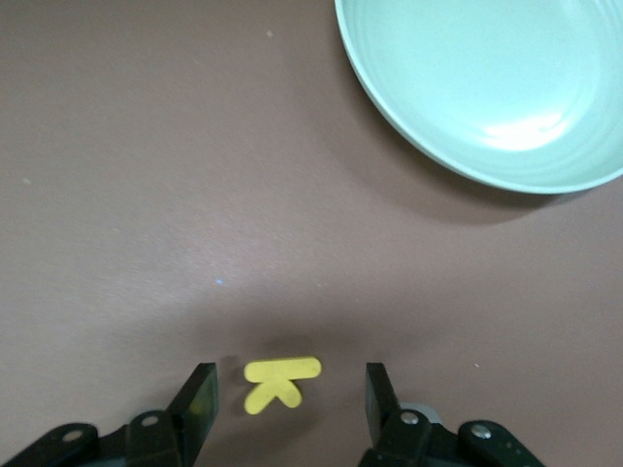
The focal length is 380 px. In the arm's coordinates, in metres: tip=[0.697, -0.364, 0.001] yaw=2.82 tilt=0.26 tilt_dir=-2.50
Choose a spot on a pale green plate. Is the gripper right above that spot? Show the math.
Pale green plate: at (389, 58)
Where the gripper would land: (289, 378)
Error right in the image ≈ 0.056 m
Error up in the image ≈ 0.163 m
Image right, in the arm's axes = (cos(yaw), sin(yaw)) = (cos(2.82), sin(2.82)) = (-0.949, 0.316)
Image up, in the arm's axes = (-sin(yaw), cos(yaw)) = (-0.316, -0.949)
Move = error right * image right + error up * image up = 0.056 * (-0.949, 0.316) + 0.163 * (-0.316, -0.949) = (-0.105, -0.137) m
New position = tip + move = (0.697, -0.364) + (-0.105, -0.137) = (0.592, -0.501) m
Distance to move = sqrt((-0.105)^2 + (-0.137)^2) = 0.173 m
Lined up (within 0.02 m)? 0.173 >= 0.02, so no
